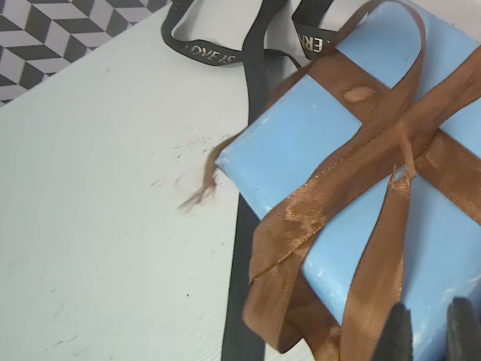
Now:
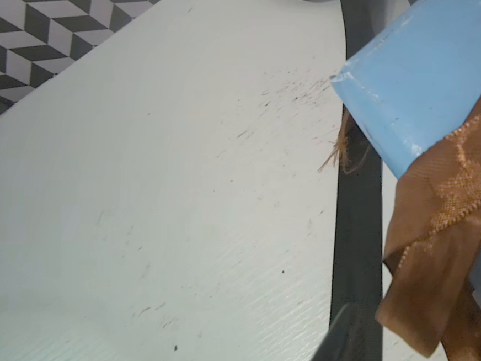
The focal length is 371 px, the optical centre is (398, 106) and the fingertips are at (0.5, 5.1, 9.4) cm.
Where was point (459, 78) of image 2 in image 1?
[297, 159]
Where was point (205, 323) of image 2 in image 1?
[116, 347]
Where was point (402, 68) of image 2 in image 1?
[263, 153]
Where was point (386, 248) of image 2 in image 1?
[250, 275]
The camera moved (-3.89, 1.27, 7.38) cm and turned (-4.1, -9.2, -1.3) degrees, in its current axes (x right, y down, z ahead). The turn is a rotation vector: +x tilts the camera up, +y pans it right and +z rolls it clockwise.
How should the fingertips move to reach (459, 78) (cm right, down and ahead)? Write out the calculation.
Same point in image 1: (297, 159)
Lens distortion: small
With the camera's turn undone = (297, 159) rotated by (4.1, 9.2, 1.3) degrees = (359, 129)
Shift in x = 359 - 459 = -100 px
Pixels from centre = 359 - 398 = -39 px
Depth = (focal length * move right - pixels from centre * move ahead) / shift = (371 * (-3.89) - (-39) * 7.38) / (-100) = (-1443.19 - (-287.82)) / (-100) = -1155.37 / (-100) = 11.6 cm
Right of the camera = (x - centre x) * depth / focal length = (459 - 398) * 11.6 / 371 = 1.9 cm
Down from the camera = (y - centre y) * depth / focal length = (78 - 106) * 11.6 / 371 = -0.9 cm
From the fingertips = (right, down, depth) - fingertips = (1.9, -0.9, 11.6) - (0.5, 5.1, 9.4) = (1.4, -6.0, 2.2) cm
Would the fingertips close on that exact spot? no
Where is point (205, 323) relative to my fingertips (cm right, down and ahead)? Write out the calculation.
Same point in image 1: (116, 347)
Lens distortion: small, but non-square pixels can throw off triangulation
Depth ~ 20.1 cm
Right of the camera ~ -10.6 cm
Down from the camera ~ 11.0 cm
From the fingertips = (right, down, depth) - fingertips = (-10.6, 11.0, 20.1) - (0.5, 5.1, 9.4) = (-11.1, 5.9, 10.7) cm
Would the fingertips close on that exact spot? no
